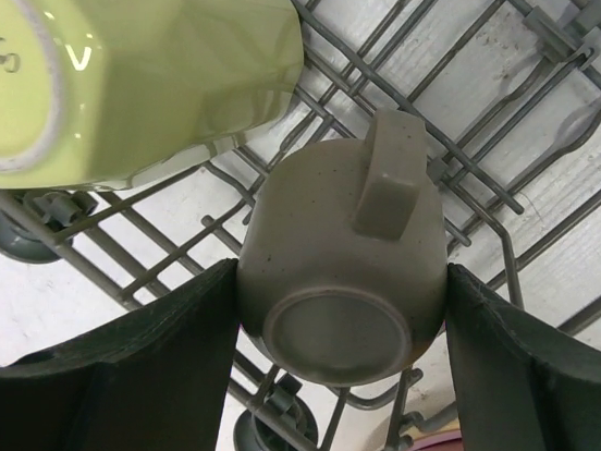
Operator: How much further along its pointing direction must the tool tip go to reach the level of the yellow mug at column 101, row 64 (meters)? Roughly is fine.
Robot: 0.01 meters
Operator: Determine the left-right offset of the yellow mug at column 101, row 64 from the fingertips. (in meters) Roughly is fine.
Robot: 0.05 meters to the left
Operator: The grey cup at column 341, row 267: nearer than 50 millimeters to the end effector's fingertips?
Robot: Yep
